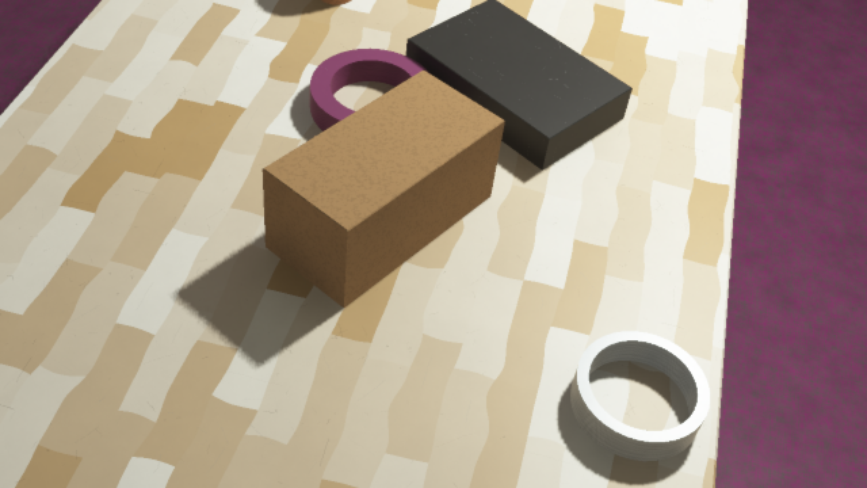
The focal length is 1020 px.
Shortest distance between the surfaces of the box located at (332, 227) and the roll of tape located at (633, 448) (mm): 157mm
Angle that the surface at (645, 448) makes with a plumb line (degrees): 1 degree
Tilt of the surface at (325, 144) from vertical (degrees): 90 degrees
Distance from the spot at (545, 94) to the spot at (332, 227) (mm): 279mm
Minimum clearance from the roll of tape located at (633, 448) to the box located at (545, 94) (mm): 195mm
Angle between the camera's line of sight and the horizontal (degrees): 47 degrees
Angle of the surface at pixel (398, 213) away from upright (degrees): 0 degrees
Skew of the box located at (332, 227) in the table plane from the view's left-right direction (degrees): 49 degrees
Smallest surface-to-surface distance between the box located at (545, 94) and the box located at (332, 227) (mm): 58mm
